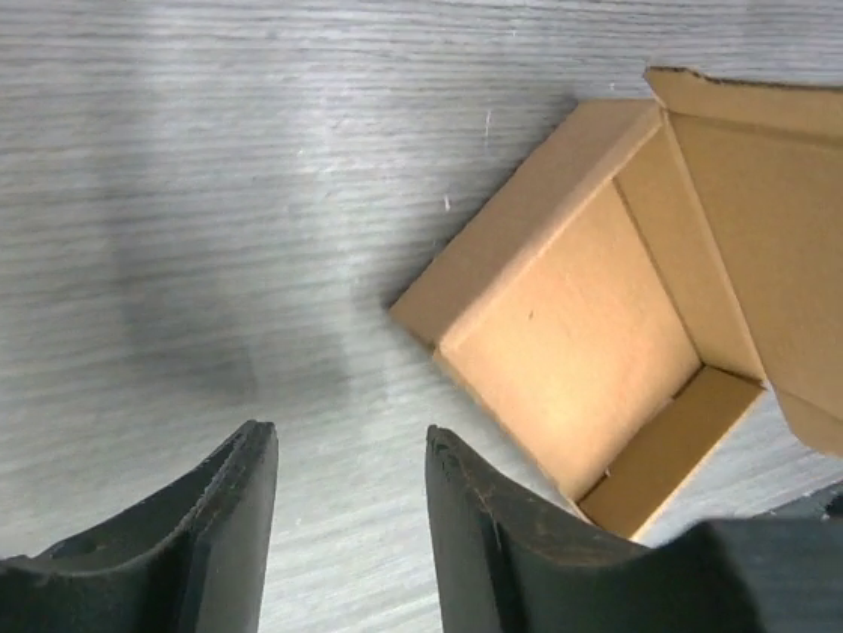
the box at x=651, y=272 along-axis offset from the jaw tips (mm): 72
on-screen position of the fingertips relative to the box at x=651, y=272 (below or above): below
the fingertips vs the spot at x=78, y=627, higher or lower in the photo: higher
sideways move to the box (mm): 104 to the right
